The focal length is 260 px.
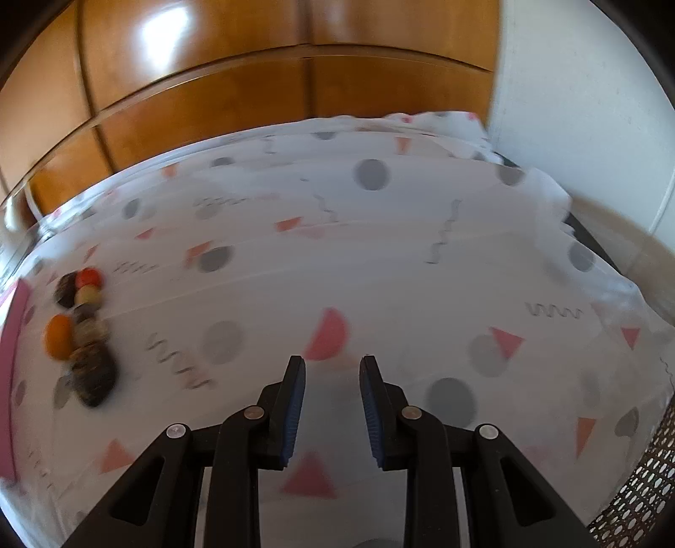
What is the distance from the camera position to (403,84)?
1.094 ft

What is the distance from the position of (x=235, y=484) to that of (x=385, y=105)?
0.512 metres

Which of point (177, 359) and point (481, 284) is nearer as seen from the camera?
point (177, 359)

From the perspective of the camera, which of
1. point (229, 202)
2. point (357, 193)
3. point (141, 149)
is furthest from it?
point (141, 149)

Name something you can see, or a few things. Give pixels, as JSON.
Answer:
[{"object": "white wall", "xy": [590, 84]}]

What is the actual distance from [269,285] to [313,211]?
9.4 cm

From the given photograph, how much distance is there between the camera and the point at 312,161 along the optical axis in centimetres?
23.5

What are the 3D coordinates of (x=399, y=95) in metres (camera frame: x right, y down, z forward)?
(0.122, -0.355, 0.351)

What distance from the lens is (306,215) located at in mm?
229

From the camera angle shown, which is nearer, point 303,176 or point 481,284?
point 481,284

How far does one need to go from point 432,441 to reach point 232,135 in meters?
0.458

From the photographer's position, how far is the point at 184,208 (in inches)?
10.10

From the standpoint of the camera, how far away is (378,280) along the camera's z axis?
177mm

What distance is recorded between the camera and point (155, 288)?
0.592 feet

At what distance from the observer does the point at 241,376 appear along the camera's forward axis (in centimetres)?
13.5

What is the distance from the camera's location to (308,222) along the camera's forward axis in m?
0.222

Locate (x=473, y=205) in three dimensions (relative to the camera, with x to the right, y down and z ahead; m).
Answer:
(0.131, -0.082, 0.205)

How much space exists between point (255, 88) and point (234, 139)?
0.312ft
